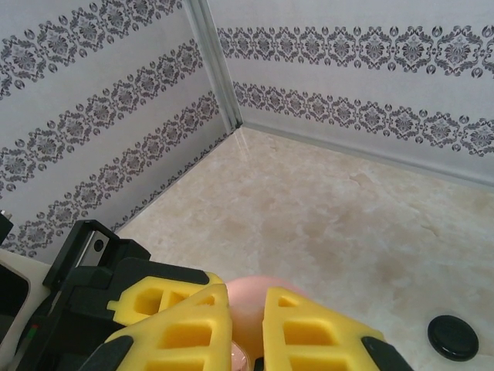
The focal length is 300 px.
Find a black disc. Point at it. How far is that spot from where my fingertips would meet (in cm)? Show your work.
Where the fingertips would meet: pixel (249, 303), depth ≈ 9.3 cm
Black disc: pixel (453, 336), depth ≈ 34.2 cm
Ahead = object depth - fingertip depth = 34.2 - 9.3 = 24.9 cm
Right of the fingertips ≈ 23.5 cm
Down from the fingertips ≈ 13.3 cm
Total distance = √(ahead² + right² + down²) = √(24.9² + 23.5² + 13.3²) = 36.7 cm
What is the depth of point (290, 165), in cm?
65.5
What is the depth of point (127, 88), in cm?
63.3
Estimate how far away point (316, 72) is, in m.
0.604
